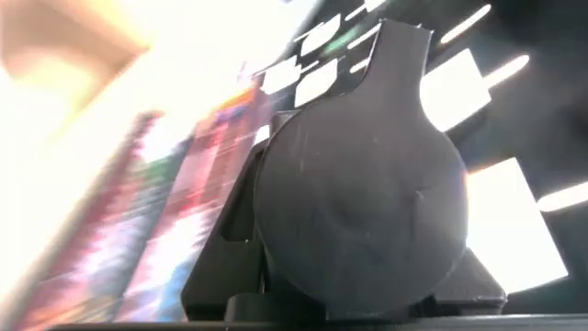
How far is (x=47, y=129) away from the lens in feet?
1.657
